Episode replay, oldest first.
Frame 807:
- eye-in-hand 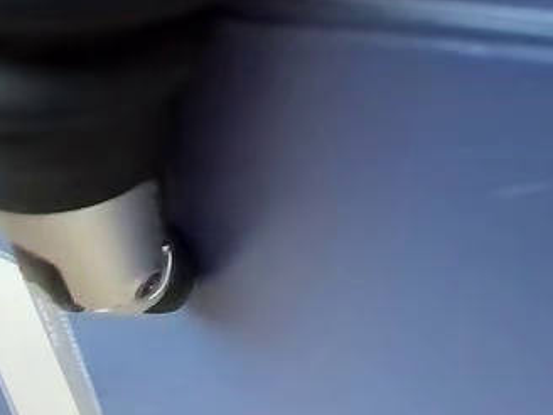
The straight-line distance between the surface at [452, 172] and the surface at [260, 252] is 3.9 cm.
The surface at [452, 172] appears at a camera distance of 6.7 cm.
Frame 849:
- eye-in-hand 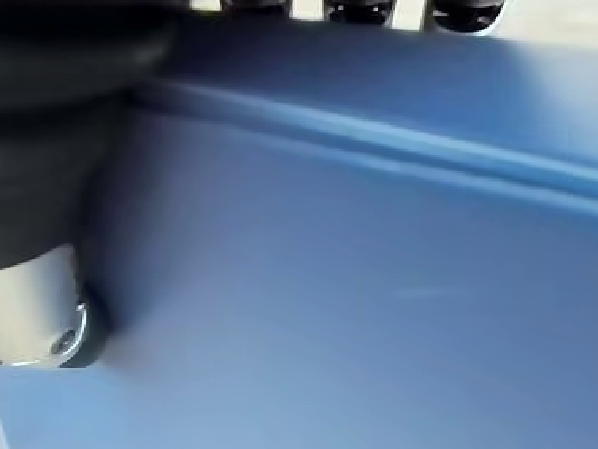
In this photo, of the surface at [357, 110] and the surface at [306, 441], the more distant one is the surface at [306, 441].
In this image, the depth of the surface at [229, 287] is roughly 7.8 cm.
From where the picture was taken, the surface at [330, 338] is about 7.5 cm away.
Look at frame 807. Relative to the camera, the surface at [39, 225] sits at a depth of 8.0 cm.
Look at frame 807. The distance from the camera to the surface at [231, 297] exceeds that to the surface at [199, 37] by 3.1 cm.
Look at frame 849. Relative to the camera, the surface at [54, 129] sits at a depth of 6.0 cm.
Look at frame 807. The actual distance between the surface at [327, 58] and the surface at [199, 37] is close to 1.8 cm.
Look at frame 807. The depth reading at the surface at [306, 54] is 6.9 cm.
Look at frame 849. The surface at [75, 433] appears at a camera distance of 11.2 cm.
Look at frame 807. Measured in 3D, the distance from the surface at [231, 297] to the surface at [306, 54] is 5.2 cm.
